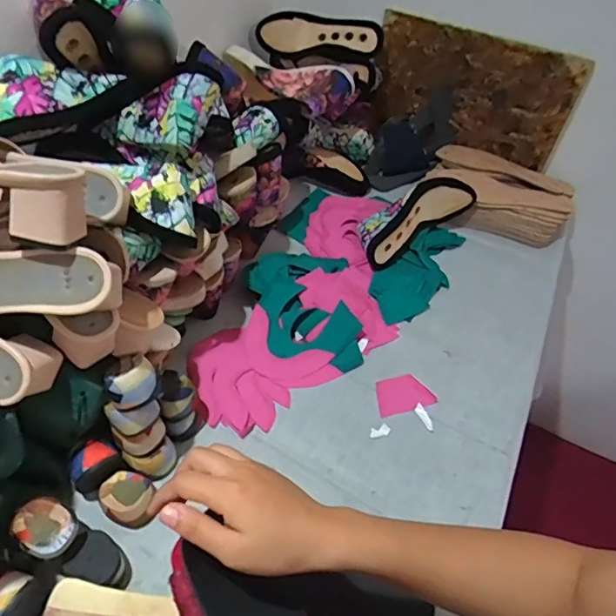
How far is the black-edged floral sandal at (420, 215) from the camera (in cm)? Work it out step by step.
Endpoints: (367, 259), (470, 186)
Physical size ≈ 21.5 cm
Size in pixels = √((470 - 367)² + (259 - 186)²) = 126 px
Focal length ≈ 510 px
Distance = focal length × physical size / size in pixels = 510 × 21.5 / 126 = 87.0 cm
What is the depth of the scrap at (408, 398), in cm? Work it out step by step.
Endpoints: (378, 410), (436, 396)
Physical size ≈ 8.1 cm
Size in pixels = √((436 - 378)² + (410 - 396)²) = 60 px
Distance = focal length × physical size / size in pixels = 510 × 8.1 / 60 = 68.8 cm
